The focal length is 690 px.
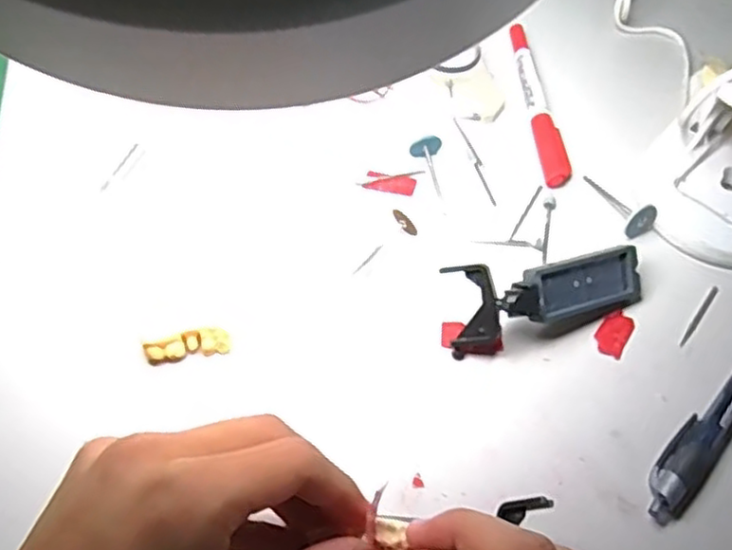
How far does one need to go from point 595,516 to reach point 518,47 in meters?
0.298

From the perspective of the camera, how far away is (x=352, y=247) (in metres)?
0.360

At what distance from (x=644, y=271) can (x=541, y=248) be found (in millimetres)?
55

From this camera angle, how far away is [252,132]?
1.289 ft

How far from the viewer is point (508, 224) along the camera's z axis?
375 mm

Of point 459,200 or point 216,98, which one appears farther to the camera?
point 459,200

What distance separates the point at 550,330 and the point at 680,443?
2.98 inches

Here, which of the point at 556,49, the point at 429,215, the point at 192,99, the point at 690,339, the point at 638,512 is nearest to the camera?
the point at 192,99

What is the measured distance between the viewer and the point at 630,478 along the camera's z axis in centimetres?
29.6

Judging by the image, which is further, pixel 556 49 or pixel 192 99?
pixel 556 49

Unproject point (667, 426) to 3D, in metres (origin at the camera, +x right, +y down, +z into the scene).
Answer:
(0.135, 0.068, 0.309)

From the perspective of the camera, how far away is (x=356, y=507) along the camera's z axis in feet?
0.804

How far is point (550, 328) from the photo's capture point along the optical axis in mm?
339

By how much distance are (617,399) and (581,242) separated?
89 millimetres

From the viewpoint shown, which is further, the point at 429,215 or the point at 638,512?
the point at 429,215

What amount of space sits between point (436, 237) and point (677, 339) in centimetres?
12.9

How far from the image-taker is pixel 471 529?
0.230 metres

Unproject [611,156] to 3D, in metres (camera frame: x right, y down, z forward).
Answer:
(0.143, -0.069, 0.401)

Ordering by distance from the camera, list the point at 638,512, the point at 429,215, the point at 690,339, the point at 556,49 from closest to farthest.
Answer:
the point at 638,512, the point at 690,339, the point at 429,215, the point at 556,49

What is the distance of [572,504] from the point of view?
0.958ft

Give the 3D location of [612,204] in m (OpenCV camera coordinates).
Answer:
(0.137, -0.039, 0.383)

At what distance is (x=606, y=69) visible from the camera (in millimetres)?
462

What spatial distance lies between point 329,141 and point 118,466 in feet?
0.795
